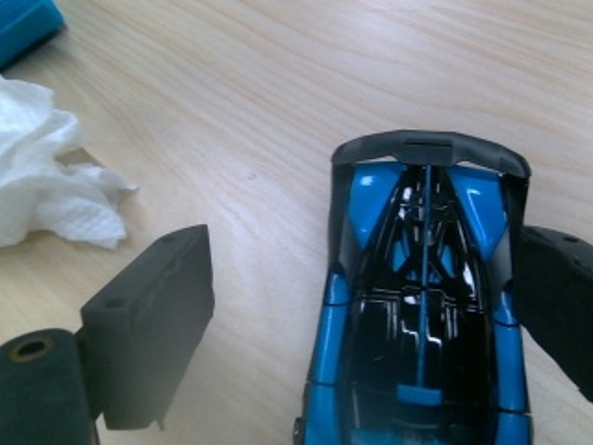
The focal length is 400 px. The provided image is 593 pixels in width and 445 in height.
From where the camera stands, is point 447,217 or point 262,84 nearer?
point 447,217

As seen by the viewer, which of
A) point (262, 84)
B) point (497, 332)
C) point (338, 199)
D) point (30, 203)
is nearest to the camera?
point (497, 332)

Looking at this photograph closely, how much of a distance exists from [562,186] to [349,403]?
12.4cm

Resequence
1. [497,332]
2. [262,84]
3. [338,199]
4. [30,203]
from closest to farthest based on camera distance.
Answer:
[497,332]
[338,199]
[30,203]
[262,84]

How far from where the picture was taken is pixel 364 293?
126mm

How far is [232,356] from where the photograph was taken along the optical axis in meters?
0.151

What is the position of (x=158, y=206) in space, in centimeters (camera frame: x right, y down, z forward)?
(-6.2, -0.7, 18.7)

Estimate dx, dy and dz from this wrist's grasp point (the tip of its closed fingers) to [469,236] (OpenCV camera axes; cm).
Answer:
(3.8, -0.2, 1.4)

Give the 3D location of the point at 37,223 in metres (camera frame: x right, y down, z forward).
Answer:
(-0.108, 0.000, 0.177)

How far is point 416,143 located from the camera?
0.461ft

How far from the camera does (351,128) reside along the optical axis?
0.190 metres

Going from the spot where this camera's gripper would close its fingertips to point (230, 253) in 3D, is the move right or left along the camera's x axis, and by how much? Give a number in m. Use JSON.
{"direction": "left", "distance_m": 0.045}

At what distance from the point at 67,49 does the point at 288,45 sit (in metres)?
0.135

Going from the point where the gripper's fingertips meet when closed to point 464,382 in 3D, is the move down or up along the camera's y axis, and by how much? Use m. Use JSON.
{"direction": "down", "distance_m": 0.039}

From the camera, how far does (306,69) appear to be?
0.697ft

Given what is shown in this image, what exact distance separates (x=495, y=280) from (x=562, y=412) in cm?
5.1

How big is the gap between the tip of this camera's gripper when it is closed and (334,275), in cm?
2.5

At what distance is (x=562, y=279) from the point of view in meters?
0.076

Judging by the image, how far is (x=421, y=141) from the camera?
140 mm

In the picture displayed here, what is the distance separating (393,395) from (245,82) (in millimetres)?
169

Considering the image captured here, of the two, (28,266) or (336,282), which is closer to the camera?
(336,282)

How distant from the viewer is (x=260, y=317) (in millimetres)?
156

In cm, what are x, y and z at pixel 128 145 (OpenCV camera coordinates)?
(-8.3, -3.8, 20.7)

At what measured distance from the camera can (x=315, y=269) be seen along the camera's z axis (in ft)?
0.528

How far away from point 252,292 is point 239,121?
0.089 m

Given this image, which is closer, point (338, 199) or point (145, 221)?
point (338, 199)
